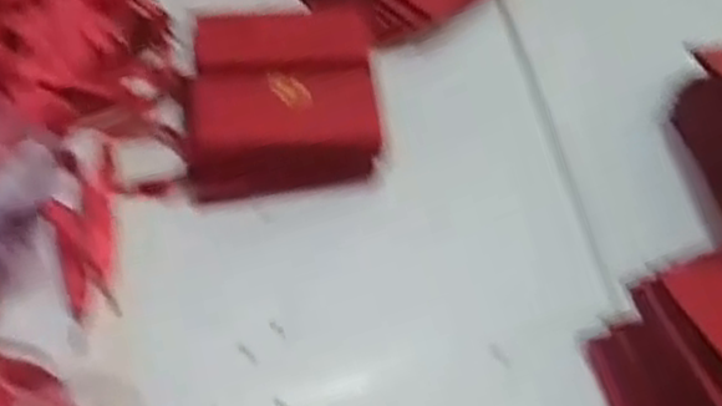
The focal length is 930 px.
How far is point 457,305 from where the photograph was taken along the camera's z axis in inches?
25.20

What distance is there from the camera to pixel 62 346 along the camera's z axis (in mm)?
611

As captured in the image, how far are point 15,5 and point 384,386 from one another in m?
0.438

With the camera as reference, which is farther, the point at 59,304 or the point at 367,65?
the point at 367,65

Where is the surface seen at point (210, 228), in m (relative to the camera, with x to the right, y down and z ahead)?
(-0.112, 0.019, 0.687)

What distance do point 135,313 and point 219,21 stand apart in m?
0.260

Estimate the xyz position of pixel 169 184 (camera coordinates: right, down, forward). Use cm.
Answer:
(-14.9, -1.4, 71.5)

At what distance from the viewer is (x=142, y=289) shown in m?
0.651

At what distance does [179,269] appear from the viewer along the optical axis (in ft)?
2.178

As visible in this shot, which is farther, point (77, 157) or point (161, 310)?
point (77, 157)

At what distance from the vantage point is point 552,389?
0.614 meters

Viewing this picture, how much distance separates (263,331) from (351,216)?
11.2 cm

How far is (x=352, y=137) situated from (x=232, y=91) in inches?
3.85

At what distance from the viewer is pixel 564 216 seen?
0.684 meters

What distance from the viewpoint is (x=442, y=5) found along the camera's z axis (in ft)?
2.665

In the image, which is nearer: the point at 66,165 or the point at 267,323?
the point at 267,323

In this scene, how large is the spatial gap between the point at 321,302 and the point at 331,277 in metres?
0.021

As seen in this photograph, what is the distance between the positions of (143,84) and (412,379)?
34.7cm

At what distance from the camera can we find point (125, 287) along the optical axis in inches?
25.61

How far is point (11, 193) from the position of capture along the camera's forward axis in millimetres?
604

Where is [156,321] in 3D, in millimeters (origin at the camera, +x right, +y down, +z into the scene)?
(-141, 82, 635)
